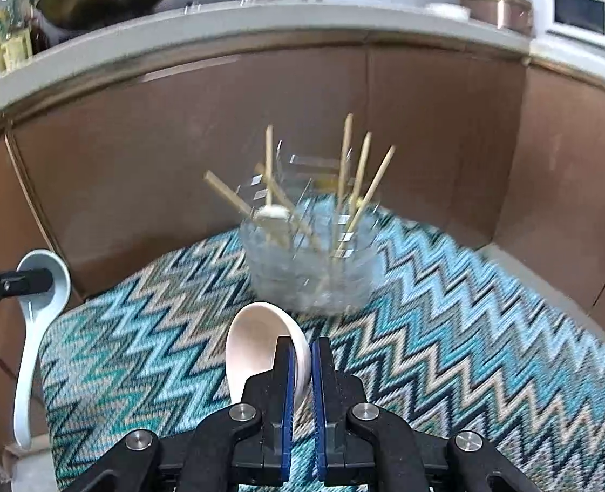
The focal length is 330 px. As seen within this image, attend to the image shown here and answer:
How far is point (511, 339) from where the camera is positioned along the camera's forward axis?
0.315 m

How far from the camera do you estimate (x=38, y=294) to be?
18.7 centimetres

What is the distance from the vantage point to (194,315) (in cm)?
38.1

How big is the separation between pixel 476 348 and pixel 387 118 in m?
0.446

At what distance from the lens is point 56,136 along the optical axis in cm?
33.5

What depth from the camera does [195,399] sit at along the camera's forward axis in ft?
0.943

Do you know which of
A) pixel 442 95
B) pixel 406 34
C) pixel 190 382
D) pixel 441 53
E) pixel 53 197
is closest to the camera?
pixel 190 382

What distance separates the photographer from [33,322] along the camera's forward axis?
0.179 meters

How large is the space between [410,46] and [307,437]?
636mm

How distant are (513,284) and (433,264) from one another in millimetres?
120

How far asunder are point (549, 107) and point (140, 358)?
3.577ft

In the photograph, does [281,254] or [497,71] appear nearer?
[281,254]

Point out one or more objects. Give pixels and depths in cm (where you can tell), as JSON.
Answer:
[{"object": "holder run brown cabinet fronts", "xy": [188, 126], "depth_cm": 42.8}, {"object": "clear utensil holder", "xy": [312, 267]}, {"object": "white spoon", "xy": [258, 342], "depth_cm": 13.3}]

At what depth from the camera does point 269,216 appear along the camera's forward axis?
1.038 feet

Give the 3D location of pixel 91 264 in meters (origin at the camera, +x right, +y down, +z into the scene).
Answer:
(-0.336, 0.026, 0.453)

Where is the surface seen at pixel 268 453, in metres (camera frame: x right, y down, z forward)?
(-0.008, 0.047, 0.065)

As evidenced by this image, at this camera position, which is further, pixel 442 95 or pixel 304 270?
pixel 442 95

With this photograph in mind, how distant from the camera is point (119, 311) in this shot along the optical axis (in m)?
0.386
